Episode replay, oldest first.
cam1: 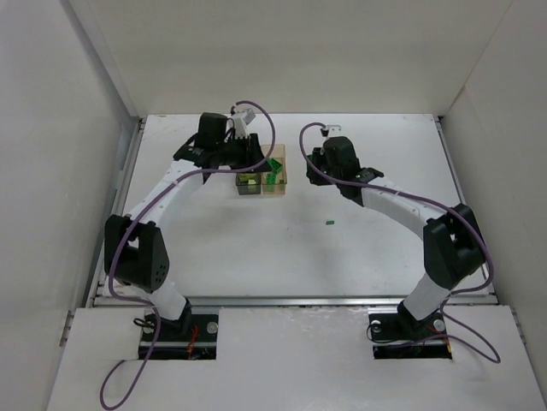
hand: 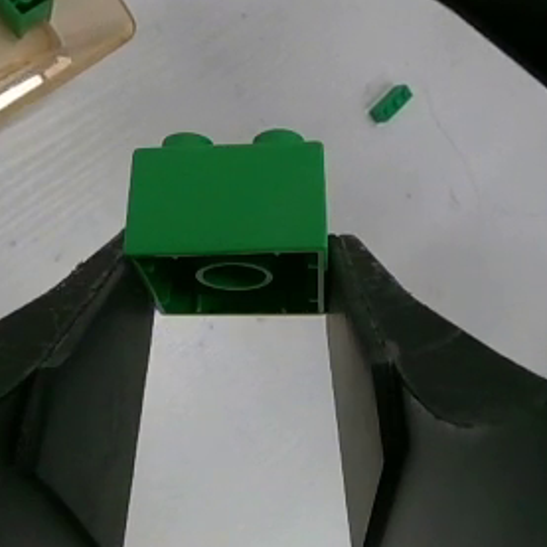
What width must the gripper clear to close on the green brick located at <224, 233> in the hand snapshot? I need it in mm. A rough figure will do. 33 mm.
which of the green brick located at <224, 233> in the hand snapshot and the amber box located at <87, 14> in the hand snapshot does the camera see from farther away The amber box.
